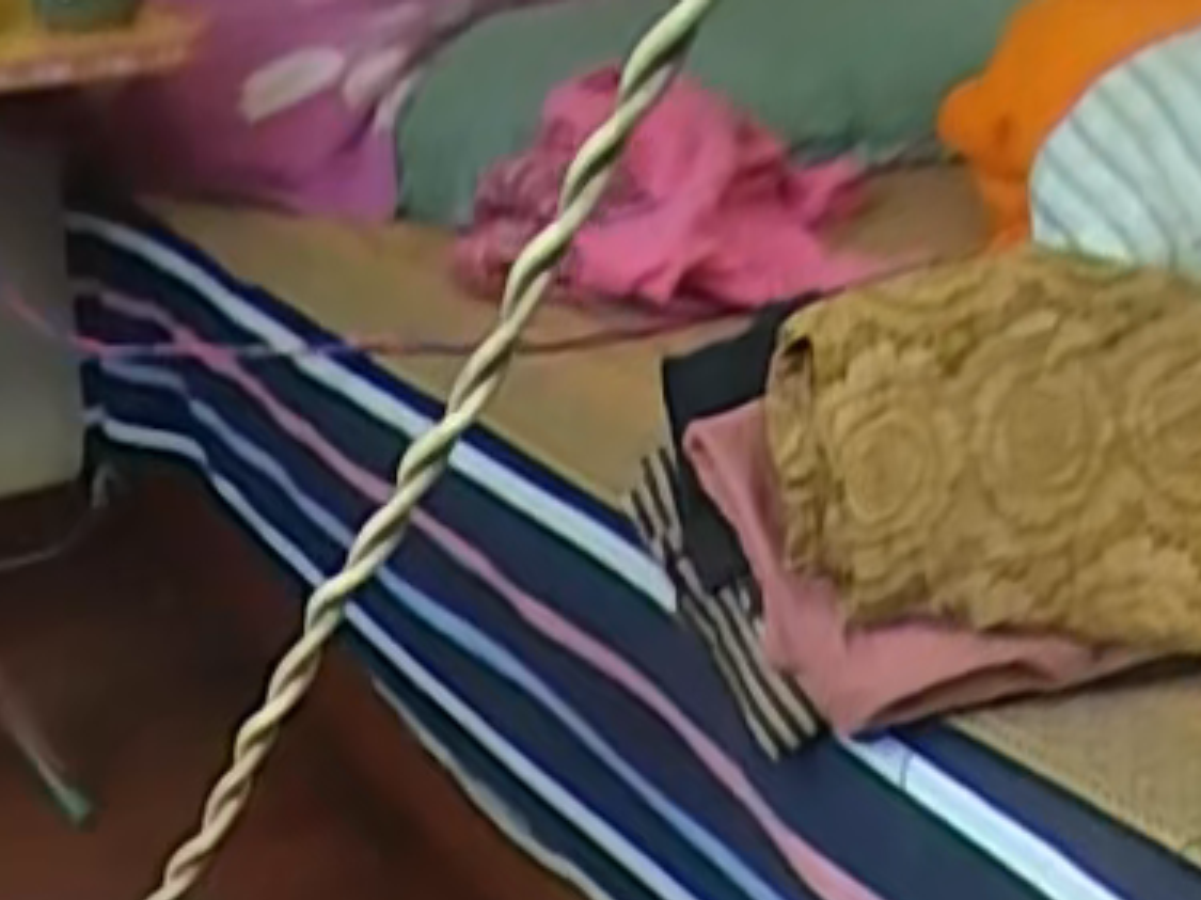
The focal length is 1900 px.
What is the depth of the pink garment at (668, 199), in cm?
101.4
